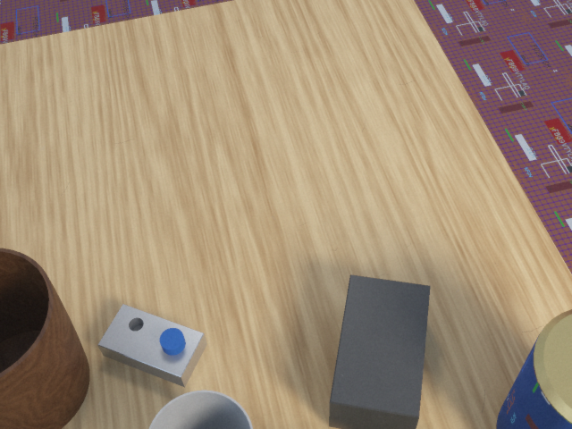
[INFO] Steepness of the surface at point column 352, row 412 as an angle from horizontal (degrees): 90
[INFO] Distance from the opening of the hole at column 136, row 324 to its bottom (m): 0.011
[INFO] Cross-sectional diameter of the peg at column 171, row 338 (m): 0.016
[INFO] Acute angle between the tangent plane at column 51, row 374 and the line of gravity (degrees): 2
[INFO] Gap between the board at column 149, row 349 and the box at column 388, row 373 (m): 0.093
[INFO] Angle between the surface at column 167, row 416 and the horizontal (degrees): 90
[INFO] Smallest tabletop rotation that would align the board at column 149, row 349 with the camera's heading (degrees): 64
